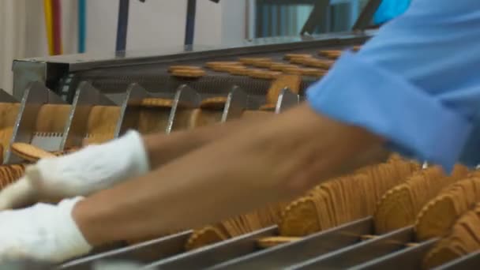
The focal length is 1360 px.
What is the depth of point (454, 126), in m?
1.29
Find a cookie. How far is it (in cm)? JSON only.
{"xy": [30, 151], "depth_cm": 174.1}
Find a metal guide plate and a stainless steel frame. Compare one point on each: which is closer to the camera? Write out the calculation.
Metal guide plate: at (30, 115), depth: about 209.3 cm
Stainless steel frame: at (177, 54), depth: about 259.8 cm
Depths: 209.3 < 259.8
Closer to the camera: metal guide plate
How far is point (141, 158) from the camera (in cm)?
139.8
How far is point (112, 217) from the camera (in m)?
1.29
